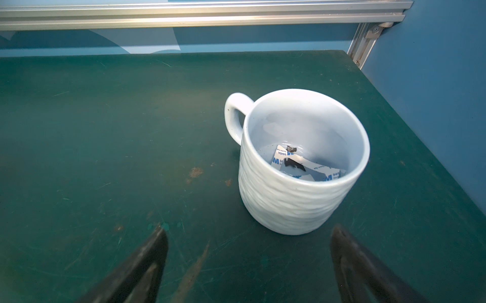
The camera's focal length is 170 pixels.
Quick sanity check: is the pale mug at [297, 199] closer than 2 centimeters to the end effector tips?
nope
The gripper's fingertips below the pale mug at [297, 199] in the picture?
yep
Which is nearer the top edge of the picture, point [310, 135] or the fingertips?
point [310, 135]
